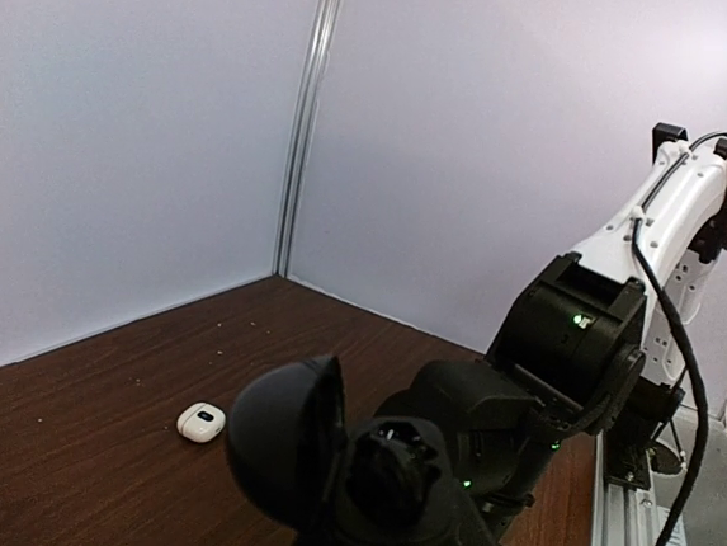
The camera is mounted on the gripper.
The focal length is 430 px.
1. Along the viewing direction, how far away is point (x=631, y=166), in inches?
roughly 24.3 in
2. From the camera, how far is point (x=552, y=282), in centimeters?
roughly 23.7 cm
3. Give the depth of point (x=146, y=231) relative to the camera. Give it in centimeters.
roughly 64.0 cm
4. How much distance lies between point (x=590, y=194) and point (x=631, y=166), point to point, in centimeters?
roughly 9.1 cm
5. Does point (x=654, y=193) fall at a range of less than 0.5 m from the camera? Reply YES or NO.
YES
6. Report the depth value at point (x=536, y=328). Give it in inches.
roughly 8.9 in
